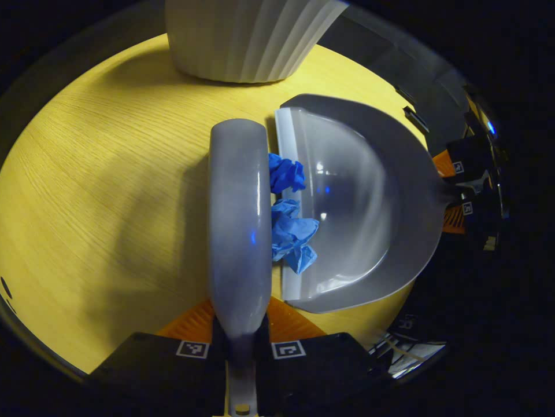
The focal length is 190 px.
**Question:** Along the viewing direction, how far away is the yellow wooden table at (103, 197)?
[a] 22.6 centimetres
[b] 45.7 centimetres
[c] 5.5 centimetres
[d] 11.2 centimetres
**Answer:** d

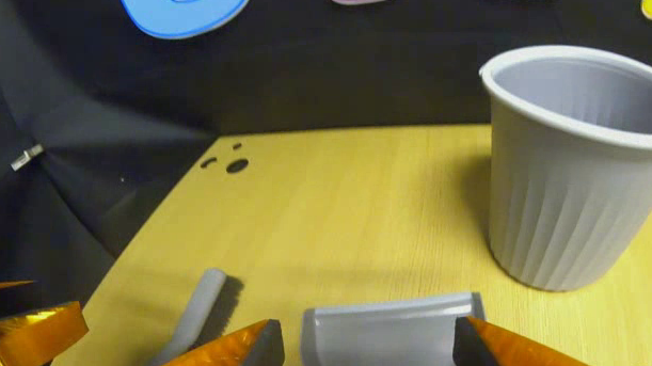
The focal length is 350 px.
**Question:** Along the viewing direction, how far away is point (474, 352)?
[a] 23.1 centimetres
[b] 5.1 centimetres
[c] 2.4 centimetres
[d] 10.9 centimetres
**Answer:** d

